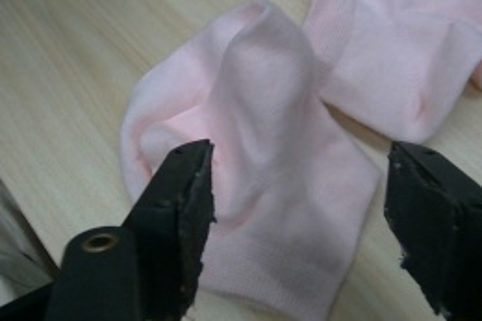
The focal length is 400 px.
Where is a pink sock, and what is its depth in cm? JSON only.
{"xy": [228, 93], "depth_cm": 13.7}
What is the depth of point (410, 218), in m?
0.084
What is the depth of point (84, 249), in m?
0.064
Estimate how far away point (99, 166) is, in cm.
16.5
